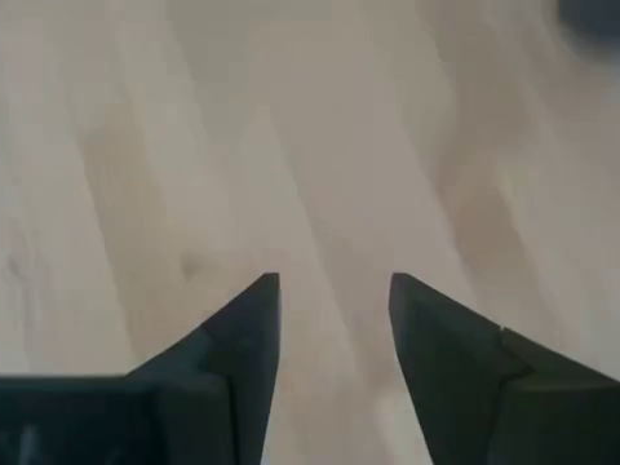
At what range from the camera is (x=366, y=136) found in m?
0.306

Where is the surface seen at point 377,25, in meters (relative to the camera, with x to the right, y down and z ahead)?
(0.051, -0.157, 0.320)

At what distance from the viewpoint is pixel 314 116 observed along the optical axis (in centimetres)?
30.6

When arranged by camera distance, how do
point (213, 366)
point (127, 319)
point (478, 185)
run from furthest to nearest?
point (478, 185)
point (127, 319)
point (213, 366)

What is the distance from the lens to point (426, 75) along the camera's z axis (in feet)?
1.040

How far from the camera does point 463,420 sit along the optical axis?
0.231 ft

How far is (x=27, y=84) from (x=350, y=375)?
0.308 m

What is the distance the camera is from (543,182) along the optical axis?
31.1cm

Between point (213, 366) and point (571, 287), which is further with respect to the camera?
point (571, 287)

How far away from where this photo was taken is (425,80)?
316 mm

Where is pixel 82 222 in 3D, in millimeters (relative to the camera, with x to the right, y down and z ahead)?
(-157, -7, 282)

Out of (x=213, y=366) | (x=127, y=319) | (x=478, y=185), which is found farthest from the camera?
(x=478, y=185)

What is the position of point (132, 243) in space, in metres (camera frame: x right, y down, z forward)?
(-0.122, 0.007, 0.282)

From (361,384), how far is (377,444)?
3.9cm

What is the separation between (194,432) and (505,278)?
28.9 centimetres

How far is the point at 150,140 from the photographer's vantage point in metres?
0.294

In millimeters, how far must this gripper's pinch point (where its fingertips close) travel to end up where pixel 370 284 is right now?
185

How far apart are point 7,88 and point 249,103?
0.177m

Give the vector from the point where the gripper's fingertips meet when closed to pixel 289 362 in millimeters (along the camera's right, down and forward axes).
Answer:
(-19, 67, 168)

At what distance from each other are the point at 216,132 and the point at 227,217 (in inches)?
2.47

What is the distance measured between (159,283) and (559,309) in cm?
27.5

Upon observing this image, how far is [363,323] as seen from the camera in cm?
28.5

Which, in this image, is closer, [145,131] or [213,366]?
[213,366]

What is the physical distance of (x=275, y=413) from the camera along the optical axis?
10.68 inches

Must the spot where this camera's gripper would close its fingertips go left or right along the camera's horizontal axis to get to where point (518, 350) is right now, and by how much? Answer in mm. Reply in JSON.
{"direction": "right", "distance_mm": 27}

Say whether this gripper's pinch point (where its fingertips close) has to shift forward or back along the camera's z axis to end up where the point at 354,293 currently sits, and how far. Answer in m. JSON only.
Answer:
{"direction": "forward", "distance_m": 0.178}
